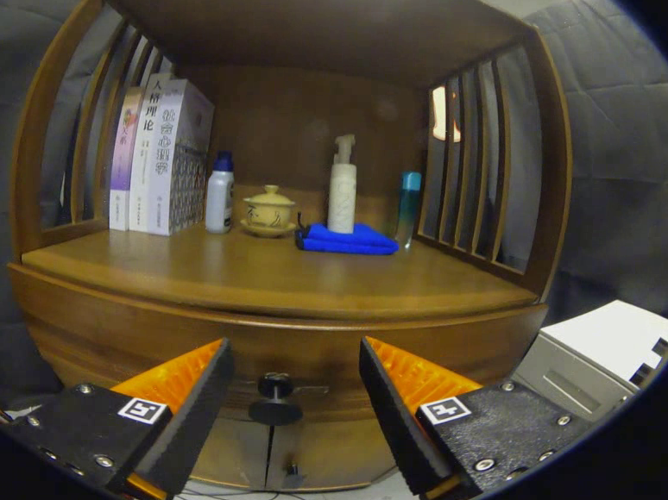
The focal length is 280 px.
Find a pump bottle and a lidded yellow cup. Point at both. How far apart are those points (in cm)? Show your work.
Pump bottle: at (341, 190), depth ≈ 45.0 cm
Lidded yellow cup: at (268, 212), depth ≈ 41.1 cm
Offset in the image plane ≈ 12.0 cm
Depth offset = 45.0 - 41.1 = 3.9 cm
Distance = √(offset in the image plane² + depth offset²) = √(12.0² + 3.9²) = 12.6 cm
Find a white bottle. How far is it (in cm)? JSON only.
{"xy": [220, 195], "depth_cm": 40.0}
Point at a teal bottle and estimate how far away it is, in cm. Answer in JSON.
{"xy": [409, 203], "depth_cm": 45.3}
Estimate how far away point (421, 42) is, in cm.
30.2
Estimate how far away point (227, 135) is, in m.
0.506
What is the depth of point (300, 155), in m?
0.522
